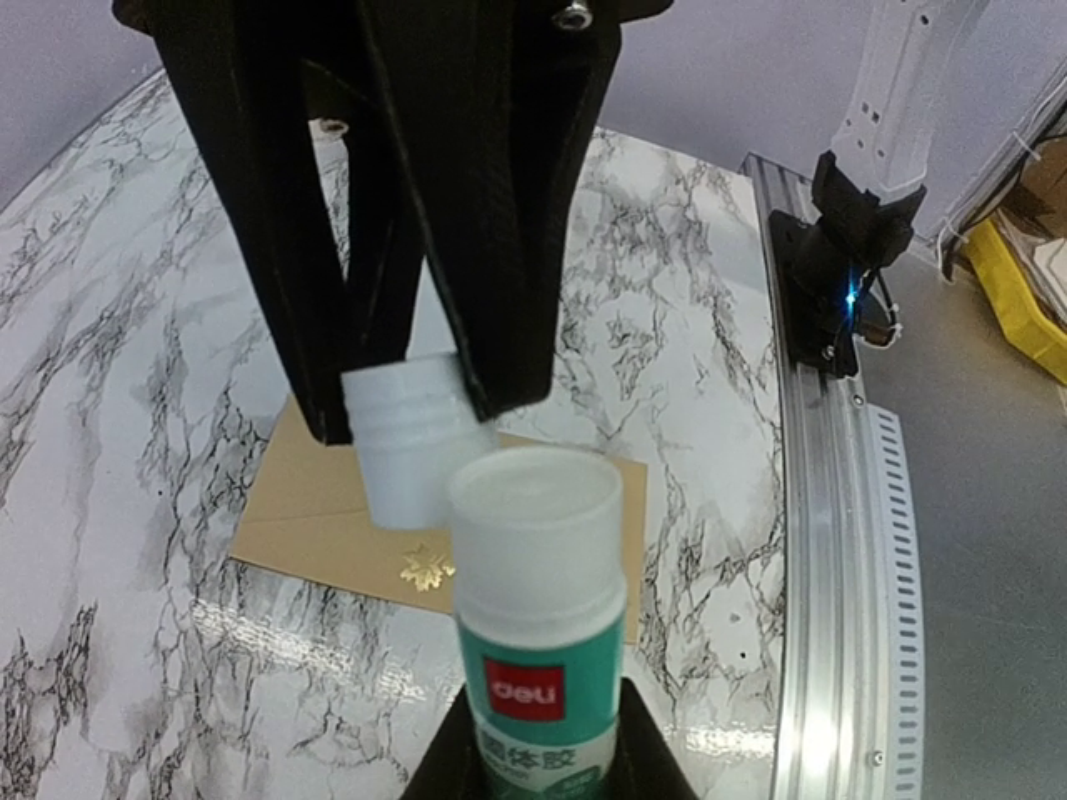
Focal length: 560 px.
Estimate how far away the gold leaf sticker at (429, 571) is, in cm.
28.6
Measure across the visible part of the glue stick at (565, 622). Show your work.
Real span ≈ 1.6 cm
Edge pixels: (460, 627), (623, 620)
Apparent span = √((623 - 460)² + (627 - 620)²) = 163 px
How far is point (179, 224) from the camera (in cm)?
36.3
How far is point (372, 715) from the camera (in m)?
0.236
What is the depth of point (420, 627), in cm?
26.4
